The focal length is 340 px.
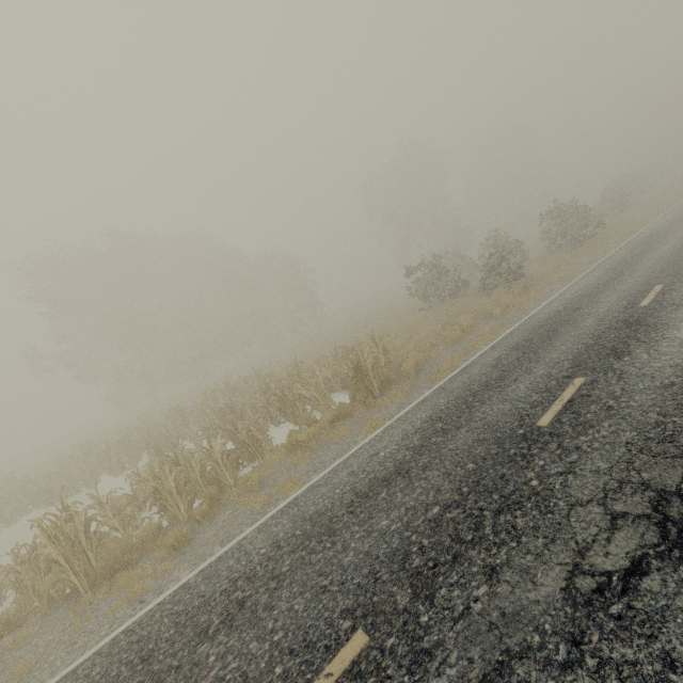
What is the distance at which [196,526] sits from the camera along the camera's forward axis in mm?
7832

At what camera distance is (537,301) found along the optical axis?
1465cm

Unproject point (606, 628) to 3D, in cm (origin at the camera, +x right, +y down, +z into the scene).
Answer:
(216, 234, 279)

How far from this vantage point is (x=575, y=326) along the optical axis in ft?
30.7

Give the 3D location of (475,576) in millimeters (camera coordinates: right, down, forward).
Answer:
(1425, 2503, 3633)

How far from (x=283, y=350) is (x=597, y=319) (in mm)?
30564

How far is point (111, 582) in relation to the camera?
23.1 ft

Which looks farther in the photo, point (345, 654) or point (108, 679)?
point (108, 679)

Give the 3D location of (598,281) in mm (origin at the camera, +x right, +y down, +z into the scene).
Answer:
(9688, -2276, 12891)

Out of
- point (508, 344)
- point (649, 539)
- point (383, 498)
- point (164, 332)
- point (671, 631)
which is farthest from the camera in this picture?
point (164, 332)

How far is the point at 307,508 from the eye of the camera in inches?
248

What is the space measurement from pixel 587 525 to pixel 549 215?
26047mm

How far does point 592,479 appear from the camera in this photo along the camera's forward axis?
4.22 metres

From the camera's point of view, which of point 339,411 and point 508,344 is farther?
point 339,411

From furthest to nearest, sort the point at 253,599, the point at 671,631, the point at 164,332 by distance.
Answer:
1. the point at 164,332
2. the point at 253,599
3. the point at 671,631

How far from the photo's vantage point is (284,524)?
20.1ft

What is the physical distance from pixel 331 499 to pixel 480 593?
10.6 ft

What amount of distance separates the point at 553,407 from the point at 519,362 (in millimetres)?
2739

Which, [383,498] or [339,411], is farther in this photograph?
[339,411]

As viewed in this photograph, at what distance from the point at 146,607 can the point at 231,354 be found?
110 feet

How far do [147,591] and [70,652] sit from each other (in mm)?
1191

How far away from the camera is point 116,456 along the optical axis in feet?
53.1
